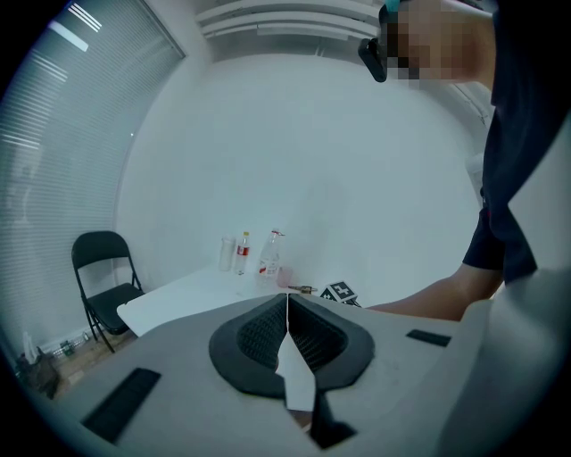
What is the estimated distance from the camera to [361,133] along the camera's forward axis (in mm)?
687

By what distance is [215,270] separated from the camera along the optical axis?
686mm

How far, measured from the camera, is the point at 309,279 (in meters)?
0.733

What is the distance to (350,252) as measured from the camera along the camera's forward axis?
0.706m

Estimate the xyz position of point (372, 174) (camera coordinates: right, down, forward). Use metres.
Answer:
(0.507, -0.318, 0.688)

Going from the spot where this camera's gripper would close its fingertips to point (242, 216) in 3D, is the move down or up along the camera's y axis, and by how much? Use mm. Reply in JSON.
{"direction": "up", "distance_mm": 119}

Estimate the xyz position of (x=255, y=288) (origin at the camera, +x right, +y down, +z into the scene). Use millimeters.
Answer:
(-152, 297, 616)

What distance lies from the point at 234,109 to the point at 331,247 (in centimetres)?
115.5

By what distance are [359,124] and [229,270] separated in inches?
48.26

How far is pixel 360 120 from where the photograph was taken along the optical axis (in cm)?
68.5

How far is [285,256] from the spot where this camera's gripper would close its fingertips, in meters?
0.629

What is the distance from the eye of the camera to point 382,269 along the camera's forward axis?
69.5cm

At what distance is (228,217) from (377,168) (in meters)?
0.939

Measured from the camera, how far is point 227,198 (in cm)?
74.6

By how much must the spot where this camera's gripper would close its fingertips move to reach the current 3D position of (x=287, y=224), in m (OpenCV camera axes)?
(-0.003, -0.073, 0.615)

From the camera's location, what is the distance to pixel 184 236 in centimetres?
75.1

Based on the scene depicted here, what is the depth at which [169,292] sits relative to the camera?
15.15 inches

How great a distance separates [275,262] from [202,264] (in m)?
0.483

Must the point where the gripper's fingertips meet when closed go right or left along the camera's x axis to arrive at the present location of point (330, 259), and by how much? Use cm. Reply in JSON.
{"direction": "right", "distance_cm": 23.4}

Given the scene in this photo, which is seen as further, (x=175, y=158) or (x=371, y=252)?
(x=175, y=158)

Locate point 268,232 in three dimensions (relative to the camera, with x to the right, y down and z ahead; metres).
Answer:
(-0.097, 0.025, 0.731)

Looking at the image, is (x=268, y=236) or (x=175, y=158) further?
(x=175, y=158)

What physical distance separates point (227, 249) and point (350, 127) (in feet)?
3.465

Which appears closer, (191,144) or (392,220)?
(392,220)

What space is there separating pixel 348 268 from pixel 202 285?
2.463ft
